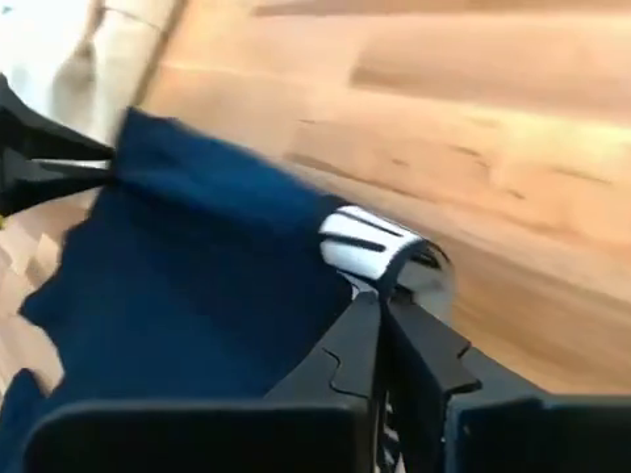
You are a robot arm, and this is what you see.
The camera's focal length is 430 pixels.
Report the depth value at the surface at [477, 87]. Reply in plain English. The scene depth at the surface at [477, 87] is 18.1 cm.
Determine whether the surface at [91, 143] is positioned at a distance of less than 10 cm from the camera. nope
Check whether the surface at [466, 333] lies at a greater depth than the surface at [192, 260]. nope
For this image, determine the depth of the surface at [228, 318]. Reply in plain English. The camera sees the surface at [228, 318] at a depth of 23.4 cm.
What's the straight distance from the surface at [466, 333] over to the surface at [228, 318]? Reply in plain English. The distance of the surface at [466, 333] from the surface at [228, 318] is about 12.9 cm.
